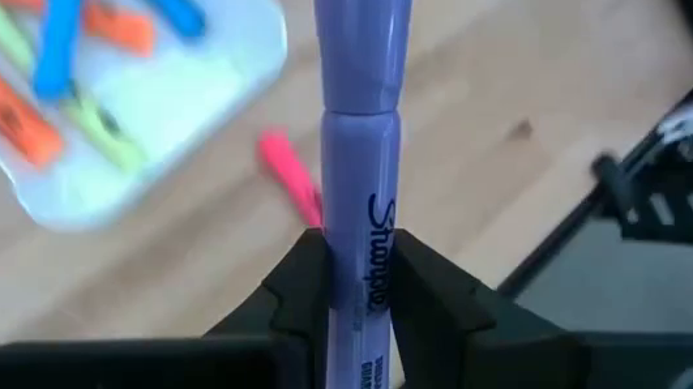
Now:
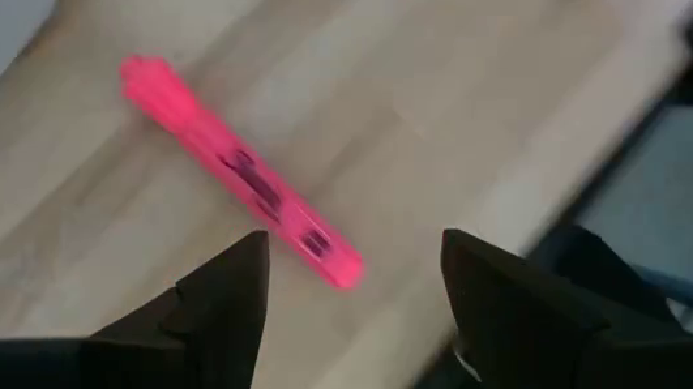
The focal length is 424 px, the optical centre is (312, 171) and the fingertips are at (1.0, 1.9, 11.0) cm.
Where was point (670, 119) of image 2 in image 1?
[588, 226]
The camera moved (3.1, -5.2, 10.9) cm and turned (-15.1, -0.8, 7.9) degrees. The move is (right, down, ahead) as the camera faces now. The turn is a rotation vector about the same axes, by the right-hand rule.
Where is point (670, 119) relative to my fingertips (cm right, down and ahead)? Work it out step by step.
Same point in image 1: (588, 226)
Lens distortion: small
Corrected for the turn = (588, 226) rotated by (15.1, 0.8, -7.9) degrees = (597, 74)
Disparity in x = 597 - 670 = -73 px
Pixels from centre = 597 - 312 = 285 px
Depth = (focal length * move right - pixels from centre * move ahead) / disparity = (424 * 3.1 - 285 * 10.9) / (-73) = (1314.4 - 3106.5) / (-73) = -1792.1 / (-73) = 24.5 cm
Right of the camera ≈ 20.9 cm
Down from the camera ≈ -3.1 cm
From the fingertips = (right, down, depth) - fingertips = (20.9, -3.1, 24.5) - (1.0, 1.9, 11.0) = (19.9, -5.0, 13.5) cm
Between the fingers? no
